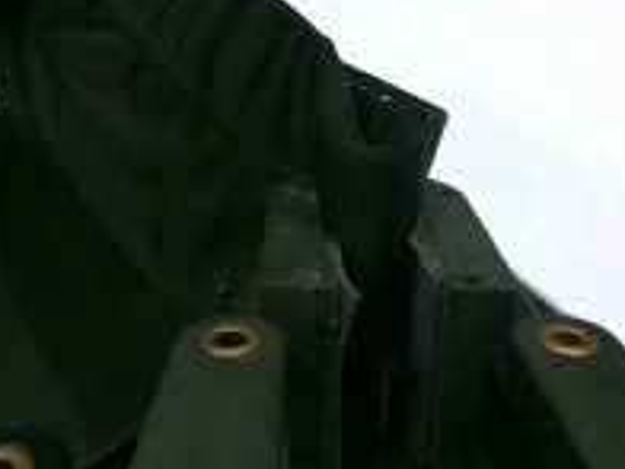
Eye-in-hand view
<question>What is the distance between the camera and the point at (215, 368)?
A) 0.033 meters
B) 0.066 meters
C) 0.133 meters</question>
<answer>B</answer>
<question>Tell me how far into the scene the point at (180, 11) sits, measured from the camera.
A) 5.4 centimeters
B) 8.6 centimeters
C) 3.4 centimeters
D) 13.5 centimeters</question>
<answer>D</answer>
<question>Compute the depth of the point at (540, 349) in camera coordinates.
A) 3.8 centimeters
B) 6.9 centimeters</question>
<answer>B</answer>
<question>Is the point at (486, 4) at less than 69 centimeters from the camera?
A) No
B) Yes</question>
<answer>B</answer>
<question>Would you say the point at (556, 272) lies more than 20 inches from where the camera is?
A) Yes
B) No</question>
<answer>B</answer>
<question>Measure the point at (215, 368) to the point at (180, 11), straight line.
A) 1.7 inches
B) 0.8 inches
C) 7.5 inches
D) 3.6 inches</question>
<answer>D</answer>
